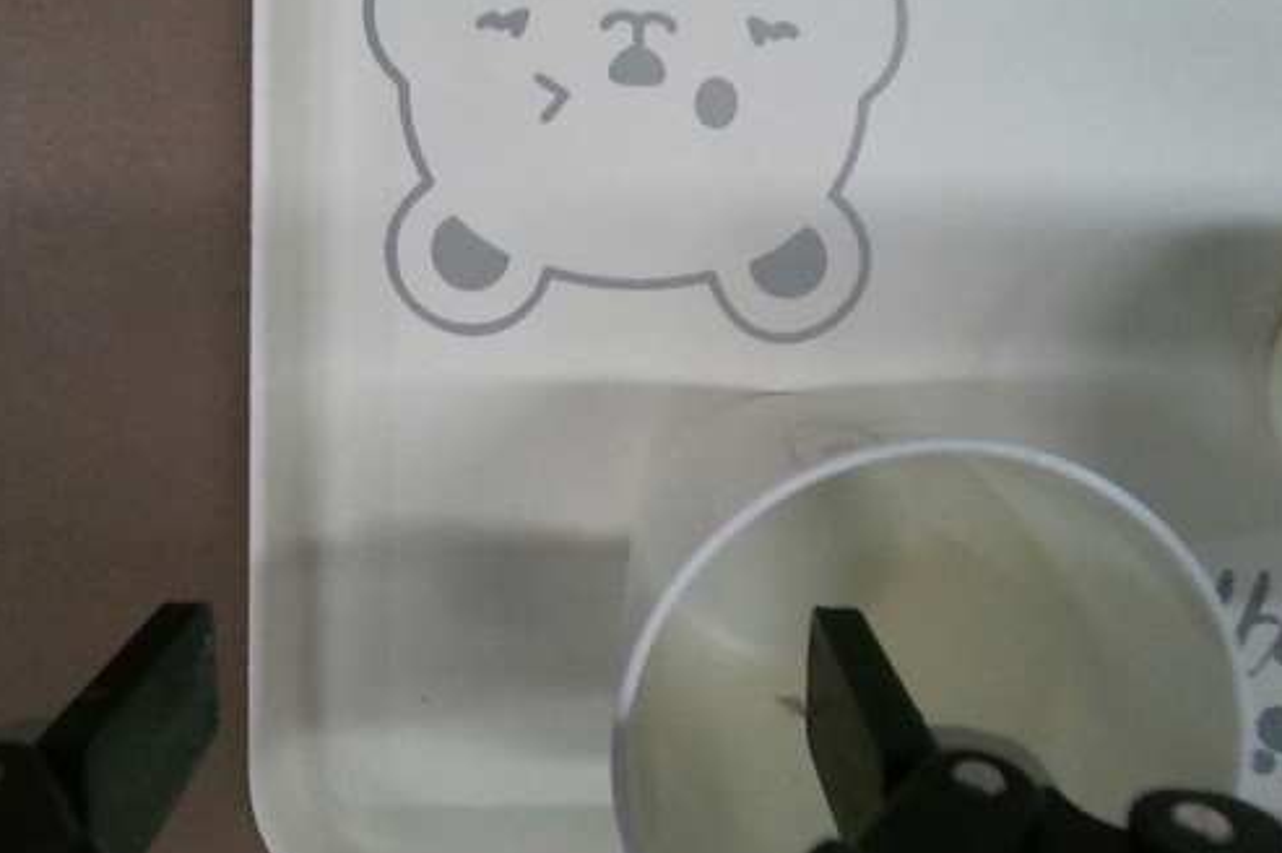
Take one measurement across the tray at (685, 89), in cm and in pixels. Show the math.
Actual span ≈ 20.1 cm
Opposite edges: (253, 326), (1275, 326)
Span in pixels = 1275 − 253 = 1022 px
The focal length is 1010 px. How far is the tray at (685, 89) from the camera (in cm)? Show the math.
Depth = focal length × actual span / span in pixels = 1010 × 20.1 / 1022 = 19.9 cm
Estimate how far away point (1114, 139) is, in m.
0.20
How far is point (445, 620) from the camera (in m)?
0.20
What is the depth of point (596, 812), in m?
0.20
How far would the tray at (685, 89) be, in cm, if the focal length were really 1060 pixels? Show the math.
Depth = focal length × actual span / span in pixels = 1060 × 20.1 / 1022 = 20.8 cm
